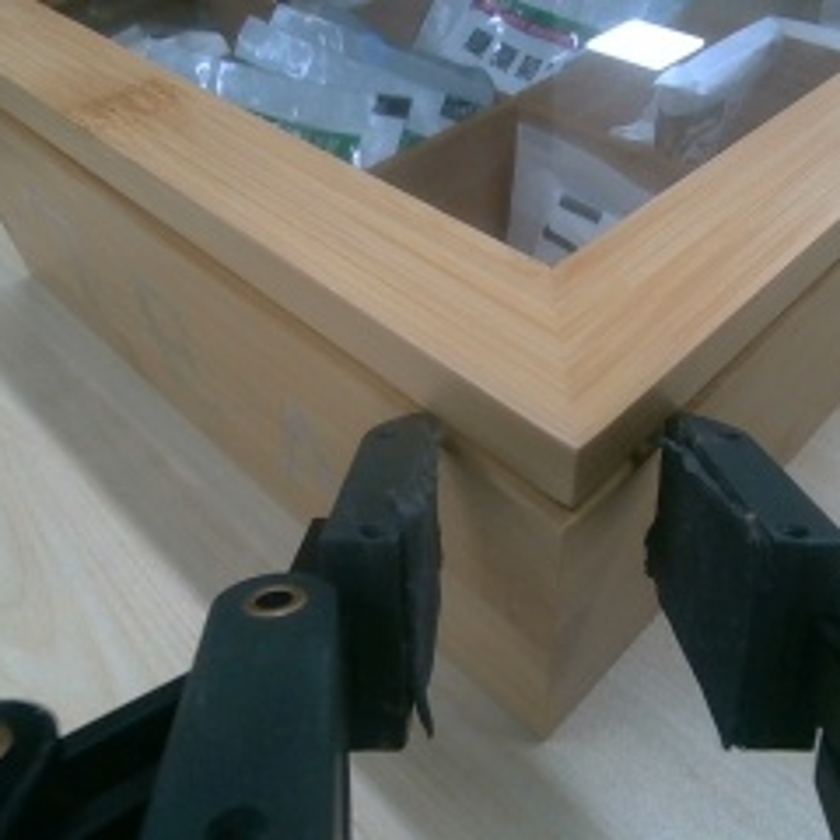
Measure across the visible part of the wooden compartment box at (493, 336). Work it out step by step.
Actual size ≈ 12.1 cm
Edge pixels: (493, 110), (493, 691)
Size in the image = 691 − 110 = 581 px
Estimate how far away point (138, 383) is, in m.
0.22
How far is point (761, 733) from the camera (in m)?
0.08
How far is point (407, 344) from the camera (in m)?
0.09
